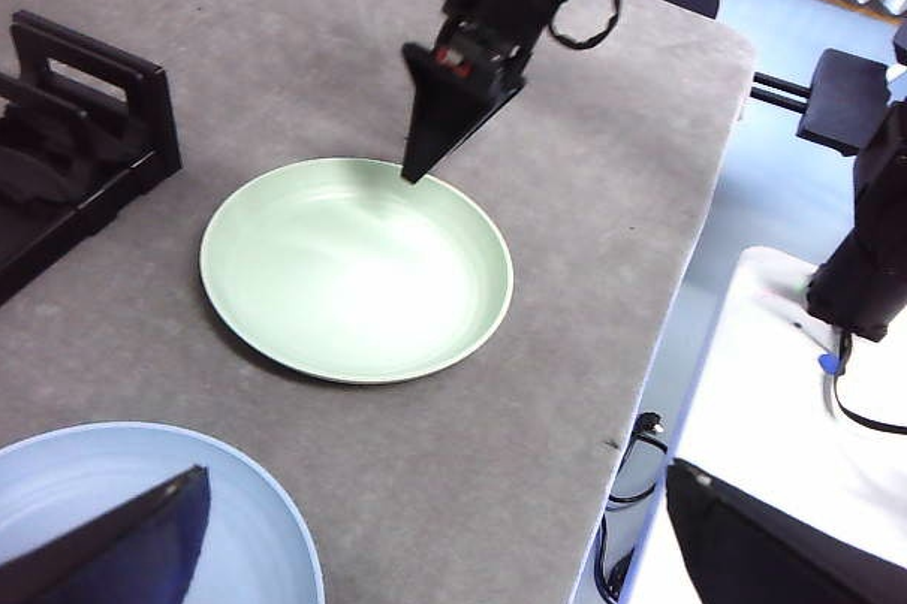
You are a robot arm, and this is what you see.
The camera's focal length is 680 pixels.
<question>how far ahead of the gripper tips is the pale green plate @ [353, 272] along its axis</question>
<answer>33.4 centimetres.</answer>
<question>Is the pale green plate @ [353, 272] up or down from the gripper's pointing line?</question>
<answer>Down.</answer>
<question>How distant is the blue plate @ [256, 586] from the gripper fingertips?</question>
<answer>22.5 centimetres.</answer>
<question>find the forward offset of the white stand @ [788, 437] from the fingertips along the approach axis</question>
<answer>27.2 centimetres.</answer>
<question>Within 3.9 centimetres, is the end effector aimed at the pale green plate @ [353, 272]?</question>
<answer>No.</answer>
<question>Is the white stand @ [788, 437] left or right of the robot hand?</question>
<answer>Right.</answer>
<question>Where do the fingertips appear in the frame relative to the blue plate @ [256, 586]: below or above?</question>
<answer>Above.</answer>
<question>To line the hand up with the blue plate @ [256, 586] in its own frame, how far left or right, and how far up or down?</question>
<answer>8.6 centimetres to the left, 14.7 centimetres down.</answer>
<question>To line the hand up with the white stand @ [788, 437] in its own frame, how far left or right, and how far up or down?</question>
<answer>22.1 centimetres to the right, 13.3 centimetres down.</answer>
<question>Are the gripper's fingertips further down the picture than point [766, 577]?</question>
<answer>No.</answer>
